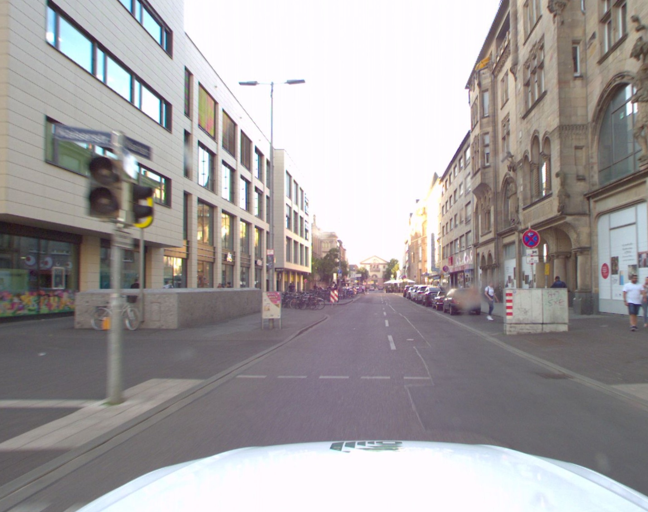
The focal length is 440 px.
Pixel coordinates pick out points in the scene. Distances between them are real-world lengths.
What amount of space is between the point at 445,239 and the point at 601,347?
5174cm

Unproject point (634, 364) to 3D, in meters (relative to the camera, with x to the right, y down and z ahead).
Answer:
(6.14, 2.10, 8.11)

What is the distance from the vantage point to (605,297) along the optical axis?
17.6 metres

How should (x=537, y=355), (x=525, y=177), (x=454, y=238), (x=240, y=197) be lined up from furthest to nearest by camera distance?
(x=454, y=238)
(x=240, y=197)
(x=525, y=177)
(x=537, y=355)

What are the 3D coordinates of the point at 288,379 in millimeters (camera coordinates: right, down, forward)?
(-579, 2115, 7597)

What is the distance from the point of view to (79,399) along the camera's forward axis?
6.49 meters

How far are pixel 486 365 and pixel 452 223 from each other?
155 feet

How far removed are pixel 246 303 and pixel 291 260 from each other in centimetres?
4021

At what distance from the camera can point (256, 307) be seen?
2419 centimetres

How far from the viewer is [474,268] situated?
41971 mm

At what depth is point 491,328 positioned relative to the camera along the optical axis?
644 inches

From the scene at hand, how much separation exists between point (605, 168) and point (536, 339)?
985 cm

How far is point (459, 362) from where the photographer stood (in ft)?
29.7

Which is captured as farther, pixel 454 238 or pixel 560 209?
pixel 454 238

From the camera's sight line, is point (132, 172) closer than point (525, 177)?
Yes

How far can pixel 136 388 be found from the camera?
7085mm

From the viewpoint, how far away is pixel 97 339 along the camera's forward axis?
14.1 meters

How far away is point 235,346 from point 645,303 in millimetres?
11972

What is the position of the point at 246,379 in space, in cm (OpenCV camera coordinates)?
(-130, 211, 765)

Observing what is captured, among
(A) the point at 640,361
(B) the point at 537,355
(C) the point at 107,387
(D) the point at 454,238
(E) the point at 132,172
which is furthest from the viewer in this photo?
(D) the point at 454,238

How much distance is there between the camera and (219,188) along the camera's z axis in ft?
126

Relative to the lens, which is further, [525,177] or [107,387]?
[525,177]

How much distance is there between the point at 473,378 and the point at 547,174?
17256 millimetres
